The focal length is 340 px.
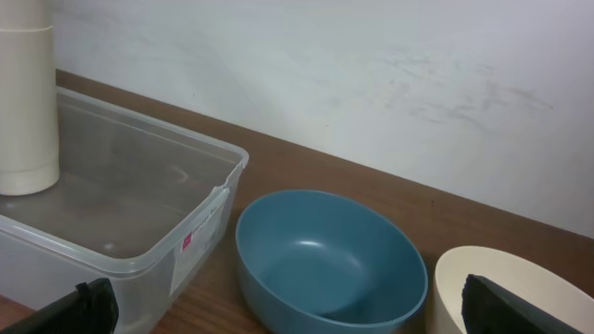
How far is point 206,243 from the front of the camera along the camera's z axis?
11.47 inches

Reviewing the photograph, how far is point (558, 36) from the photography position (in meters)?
0.499

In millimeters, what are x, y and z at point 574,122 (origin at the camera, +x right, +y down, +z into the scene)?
(425, -68, 540)

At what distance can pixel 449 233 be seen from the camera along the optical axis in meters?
0.501

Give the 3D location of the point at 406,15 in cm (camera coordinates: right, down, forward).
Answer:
(16.6, -23.1, 52.7)

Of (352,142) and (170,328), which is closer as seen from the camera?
(170,328)

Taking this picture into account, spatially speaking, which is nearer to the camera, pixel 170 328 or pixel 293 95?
pixel 170 328

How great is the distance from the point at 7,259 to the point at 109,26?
0.559m

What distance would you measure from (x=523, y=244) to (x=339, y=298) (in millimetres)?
364

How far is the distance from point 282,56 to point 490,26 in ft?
1.045

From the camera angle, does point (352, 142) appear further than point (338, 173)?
Yes

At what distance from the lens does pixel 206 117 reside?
2.182 ft

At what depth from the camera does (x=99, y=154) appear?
38.0cm

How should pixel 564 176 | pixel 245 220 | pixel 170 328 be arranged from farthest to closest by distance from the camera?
pixel 564 176, pixel 245 220, pixel 170 328

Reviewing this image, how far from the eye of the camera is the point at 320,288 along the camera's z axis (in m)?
0.336

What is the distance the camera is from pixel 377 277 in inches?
13.56

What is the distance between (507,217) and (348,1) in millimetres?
450

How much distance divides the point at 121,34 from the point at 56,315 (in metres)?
0.699

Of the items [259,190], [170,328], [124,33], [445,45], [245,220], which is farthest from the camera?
[124,33]

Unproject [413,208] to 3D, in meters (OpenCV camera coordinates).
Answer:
(0.182, 0.065, 0.542)

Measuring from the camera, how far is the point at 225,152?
0.337 meters

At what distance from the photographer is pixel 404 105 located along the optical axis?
583 mm

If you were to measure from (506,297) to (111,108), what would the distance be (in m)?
0.380
